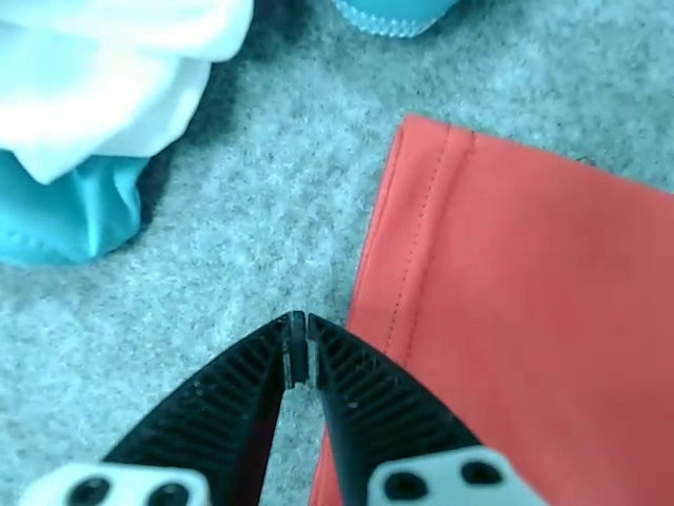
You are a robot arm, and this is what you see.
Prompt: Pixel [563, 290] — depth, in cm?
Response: 13.7 centimetres

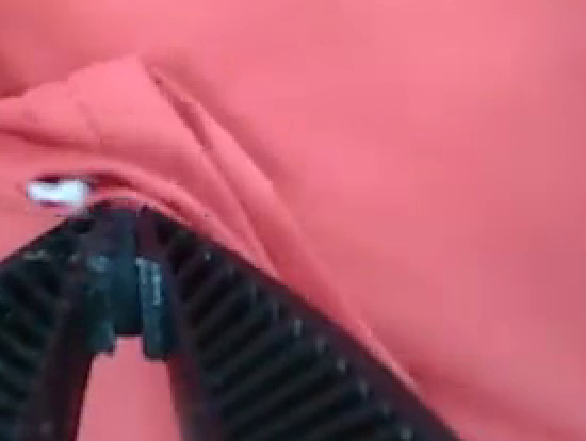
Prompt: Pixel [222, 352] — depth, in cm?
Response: 10.7 centimetres

